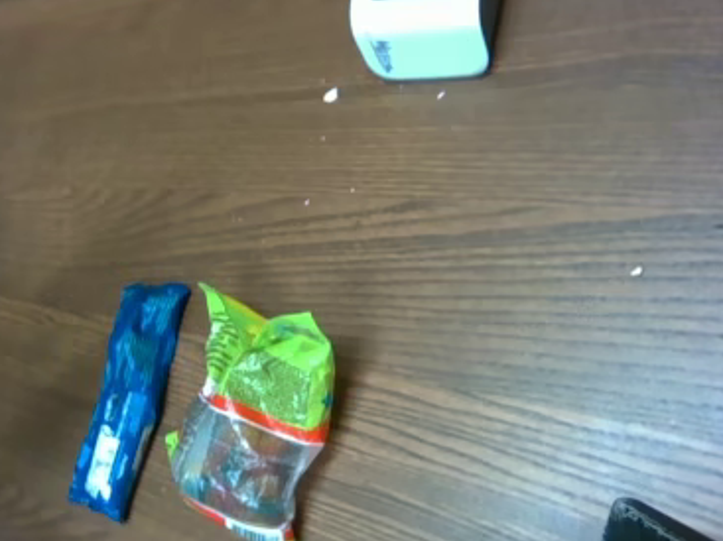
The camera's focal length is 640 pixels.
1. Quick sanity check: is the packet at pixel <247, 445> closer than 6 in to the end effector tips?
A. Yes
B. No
B
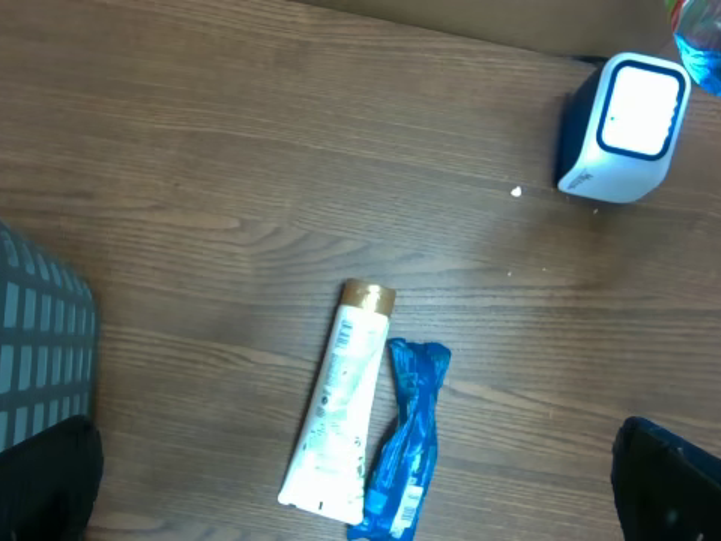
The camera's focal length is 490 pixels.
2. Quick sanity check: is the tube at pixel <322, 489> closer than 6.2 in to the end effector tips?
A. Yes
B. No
B
